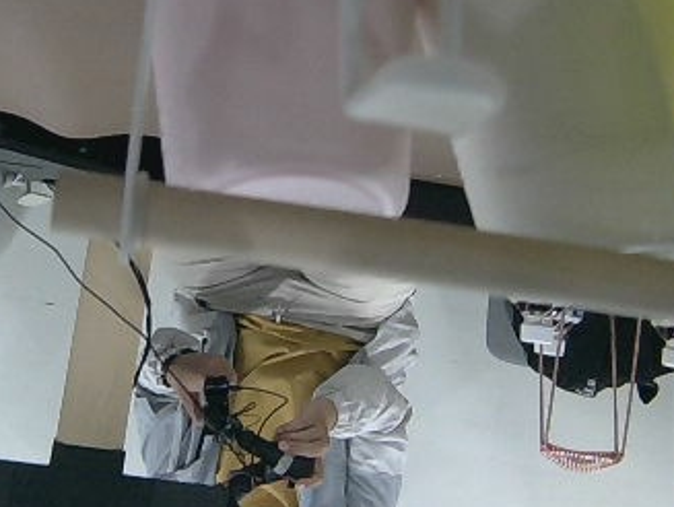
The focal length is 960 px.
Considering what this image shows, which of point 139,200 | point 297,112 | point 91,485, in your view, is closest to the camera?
point 139,200

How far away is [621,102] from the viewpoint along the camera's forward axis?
224 mm

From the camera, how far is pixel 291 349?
75.58 inches

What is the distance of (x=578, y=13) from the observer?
22.9cm

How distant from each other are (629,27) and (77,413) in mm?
1270

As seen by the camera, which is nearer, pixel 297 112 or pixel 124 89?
pixel 297 112

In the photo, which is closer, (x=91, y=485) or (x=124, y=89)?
(x=124, y=89)

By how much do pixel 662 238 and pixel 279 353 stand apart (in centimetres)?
172.6

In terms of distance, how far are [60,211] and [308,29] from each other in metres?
0.078

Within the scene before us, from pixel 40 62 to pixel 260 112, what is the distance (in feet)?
1.463

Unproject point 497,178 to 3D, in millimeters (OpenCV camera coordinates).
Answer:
(40, -19, 243)

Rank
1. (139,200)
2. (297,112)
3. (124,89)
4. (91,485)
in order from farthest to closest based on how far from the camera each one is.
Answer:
(91,485) → (124,89) → (297,112) → (139,200)

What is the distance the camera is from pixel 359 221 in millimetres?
192

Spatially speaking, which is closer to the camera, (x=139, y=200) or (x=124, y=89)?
(x=139, y=200)

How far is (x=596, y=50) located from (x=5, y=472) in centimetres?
127.4

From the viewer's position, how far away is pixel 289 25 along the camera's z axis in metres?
0.224

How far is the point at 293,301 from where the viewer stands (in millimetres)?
1881

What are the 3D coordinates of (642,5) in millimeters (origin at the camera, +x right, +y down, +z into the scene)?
(58, -47, 186)

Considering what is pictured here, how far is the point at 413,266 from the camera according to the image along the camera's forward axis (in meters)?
0.194

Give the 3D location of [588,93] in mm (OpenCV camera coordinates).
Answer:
(58, -37, 227)

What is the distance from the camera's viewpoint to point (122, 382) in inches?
54.81

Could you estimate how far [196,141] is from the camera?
0.225 m

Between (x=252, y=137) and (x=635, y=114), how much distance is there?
0.087 metres
